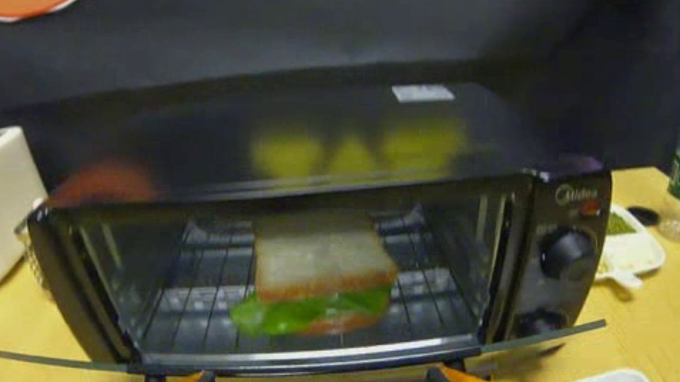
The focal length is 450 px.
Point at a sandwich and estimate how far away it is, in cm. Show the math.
Pixel: (327, 272)
Edges: (256, 275), (398, 271)
Apparent size = √((398 − 256)² + (275 − 271)²) = 142 px
Real size ≈ 10.6 cm
Distance = focal length × real size / apparent size = 450 × 10.6 / 142 = 33.6 cm
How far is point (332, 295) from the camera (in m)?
0.32
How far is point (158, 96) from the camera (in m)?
0.62
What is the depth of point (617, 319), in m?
0.34
